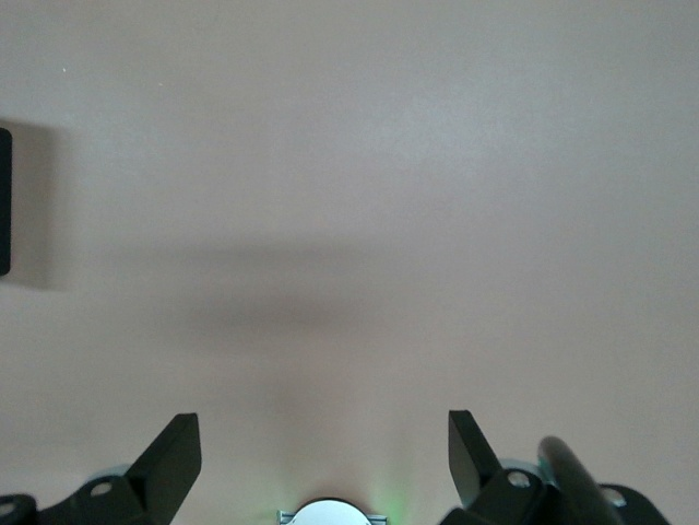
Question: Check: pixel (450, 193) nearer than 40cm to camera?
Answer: No

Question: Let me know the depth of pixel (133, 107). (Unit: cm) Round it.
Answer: Approximately 61cm.

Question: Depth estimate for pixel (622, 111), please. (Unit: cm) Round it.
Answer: About 58cm.

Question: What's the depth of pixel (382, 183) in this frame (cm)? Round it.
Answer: Pixel (382, 183) sits about 61cm away.

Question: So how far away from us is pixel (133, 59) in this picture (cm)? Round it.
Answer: 59cm.

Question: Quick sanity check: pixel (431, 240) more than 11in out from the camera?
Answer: Yes

